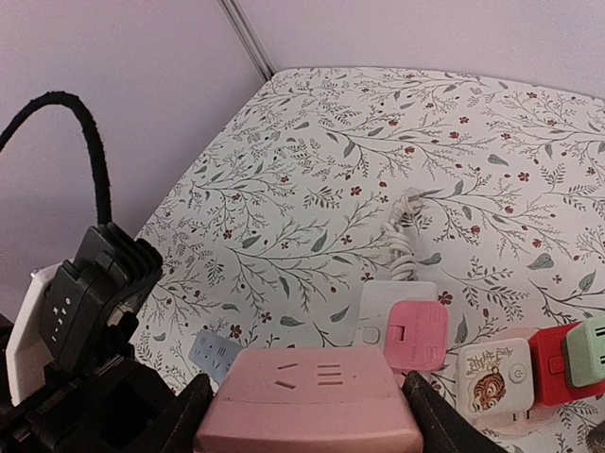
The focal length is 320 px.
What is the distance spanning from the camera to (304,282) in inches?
15.56

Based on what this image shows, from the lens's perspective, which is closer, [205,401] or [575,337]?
[205,401]

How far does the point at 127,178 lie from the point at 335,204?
44.8cm

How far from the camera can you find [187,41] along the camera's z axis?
0.612 metres

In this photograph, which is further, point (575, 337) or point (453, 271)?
point (453, 271)

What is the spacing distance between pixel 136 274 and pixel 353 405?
0.075 m

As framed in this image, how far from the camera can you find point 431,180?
0.408 metres

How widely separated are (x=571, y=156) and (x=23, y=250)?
36.43 inches

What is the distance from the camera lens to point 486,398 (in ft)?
0.585

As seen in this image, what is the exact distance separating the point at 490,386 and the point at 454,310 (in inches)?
5.04

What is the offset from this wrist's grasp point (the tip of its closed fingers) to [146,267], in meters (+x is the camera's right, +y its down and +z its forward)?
(-0.053, -0.039, 0.005)

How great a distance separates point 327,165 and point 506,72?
37.6 centimetres

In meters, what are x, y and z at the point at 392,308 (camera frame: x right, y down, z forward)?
(0.083, 0.078, 0.289)

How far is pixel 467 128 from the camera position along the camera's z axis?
1.421 ft

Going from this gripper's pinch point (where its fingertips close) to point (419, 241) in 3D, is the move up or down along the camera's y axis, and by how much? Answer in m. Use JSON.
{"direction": "up", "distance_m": 0.034}

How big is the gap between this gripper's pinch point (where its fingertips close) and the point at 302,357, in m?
0.020

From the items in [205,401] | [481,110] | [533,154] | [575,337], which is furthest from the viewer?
[481,110]

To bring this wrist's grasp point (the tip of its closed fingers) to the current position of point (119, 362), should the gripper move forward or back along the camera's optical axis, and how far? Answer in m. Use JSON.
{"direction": "forward", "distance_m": 0.041}

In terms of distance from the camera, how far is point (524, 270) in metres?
0.293

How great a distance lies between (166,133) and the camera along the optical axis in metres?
0.649

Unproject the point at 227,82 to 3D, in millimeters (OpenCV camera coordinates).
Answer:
(-190, -355, 735)

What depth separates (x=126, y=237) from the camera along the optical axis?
9.7 centimetres

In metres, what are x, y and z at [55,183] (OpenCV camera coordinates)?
(-0.470, -0.079, 0.481)

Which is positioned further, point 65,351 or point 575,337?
point 575,337

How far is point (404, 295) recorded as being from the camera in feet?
1.004

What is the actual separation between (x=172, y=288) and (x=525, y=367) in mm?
474

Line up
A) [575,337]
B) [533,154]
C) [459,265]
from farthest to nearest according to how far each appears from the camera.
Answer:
[533,154]
[459,265]
[575,337]
